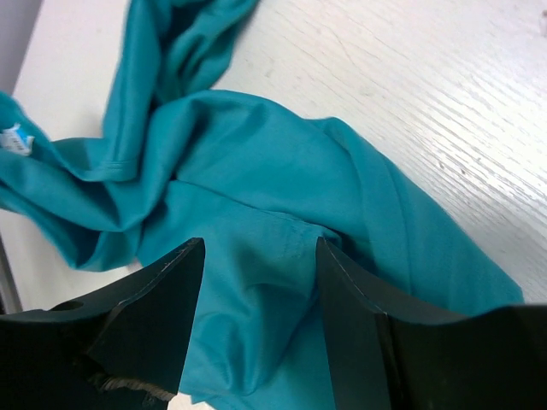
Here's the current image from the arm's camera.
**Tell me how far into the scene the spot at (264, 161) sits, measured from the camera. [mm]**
184

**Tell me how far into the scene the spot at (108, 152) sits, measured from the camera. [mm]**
220

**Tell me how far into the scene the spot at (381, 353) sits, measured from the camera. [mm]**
62

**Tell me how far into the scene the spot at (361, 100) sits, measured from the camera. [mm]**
178

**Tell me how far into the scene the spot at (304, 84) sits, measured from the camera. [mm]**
199

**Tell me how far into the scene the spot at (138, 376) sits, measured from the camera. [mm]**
78

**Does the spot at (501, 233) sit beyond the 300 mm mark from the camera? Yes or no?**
No.

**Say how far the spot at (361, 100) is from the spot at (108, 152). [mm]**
163

